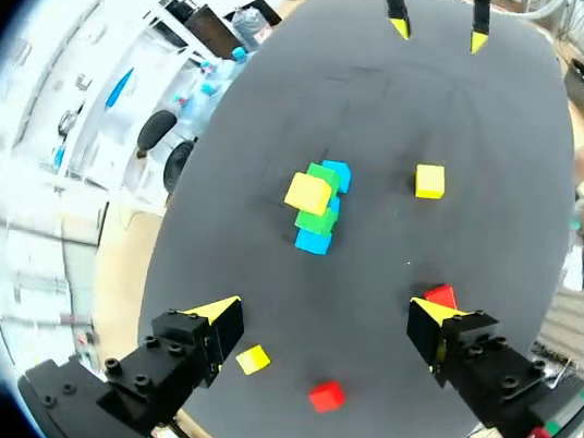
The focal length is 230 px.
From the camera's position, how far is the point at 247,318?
317mm

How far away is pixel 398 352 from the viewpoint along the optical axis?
0.218 meters

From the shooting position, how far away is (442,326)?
0.065m

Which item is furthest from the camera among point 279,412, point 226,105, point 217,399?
point 226,105

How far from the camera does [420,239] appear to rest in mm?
235

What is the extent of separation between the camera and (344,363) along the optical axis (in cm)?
24.4

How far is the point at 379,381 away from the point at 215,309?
0.814ft

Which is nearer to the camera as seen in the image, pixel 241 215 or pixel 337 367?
pixel 337 367

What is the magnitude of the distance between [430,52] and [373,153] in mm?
238

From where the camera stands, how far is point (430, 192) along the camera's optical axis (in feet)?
0.719

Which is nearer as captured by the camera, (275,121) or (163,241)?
(275,121)

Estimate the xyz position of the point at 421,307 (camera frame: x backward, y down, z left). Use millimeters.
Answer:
(-87, 41, -58)

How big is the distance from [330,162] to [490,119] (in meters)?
0.247

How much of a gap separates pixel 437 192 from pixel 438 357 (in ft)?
0.655

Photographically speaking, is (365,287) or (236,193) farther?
(236,193)

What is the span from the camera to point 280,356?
28.4cm

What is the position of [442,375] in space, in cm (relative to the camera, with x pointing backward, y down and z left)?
(-5.6, 5.9, -5.3)

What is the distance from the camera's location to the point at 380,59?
0.993 ft

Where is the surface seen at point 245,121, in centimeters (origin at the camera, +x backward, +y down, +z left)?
(-39.6, -18.0, 9.1)

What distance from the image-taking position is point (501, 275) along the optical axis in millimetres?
178

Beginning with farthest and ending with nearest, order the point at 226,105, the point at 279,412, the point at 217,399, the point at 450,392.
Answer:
the point at 226,105, the point at 217,399, the point at 279,412, the point at 450,392

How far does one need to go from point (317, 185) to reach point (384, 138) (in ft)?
0.467

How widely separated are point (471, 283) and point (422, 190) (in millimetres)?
127
